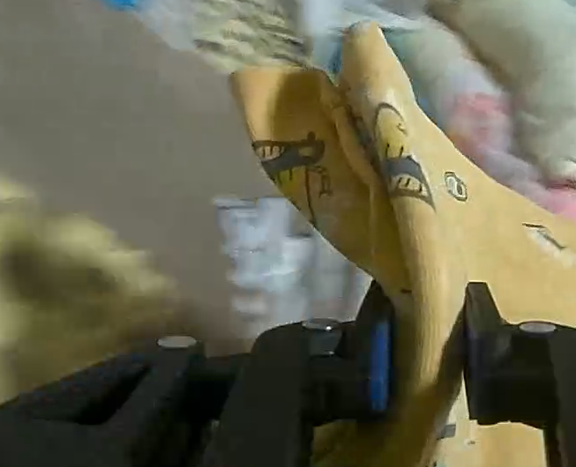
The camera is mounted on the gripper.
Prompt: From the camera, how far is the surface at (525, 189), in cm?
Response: Approximately 69.4 centimeters.

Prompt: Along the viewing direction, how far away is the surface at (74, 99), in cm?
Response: The depth is 39.9 centimeters.

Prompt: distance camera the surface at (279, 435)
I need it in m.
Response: 0.074 meters, roughly.

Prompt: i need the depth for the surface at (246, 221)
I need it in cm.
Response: I'd say 51.7 centimeters.

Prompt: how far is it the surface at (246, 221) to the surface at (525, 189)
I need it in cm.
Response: 34.6 centimeters or so.

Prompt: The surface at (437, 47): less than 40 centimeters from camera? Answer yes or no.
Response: No.

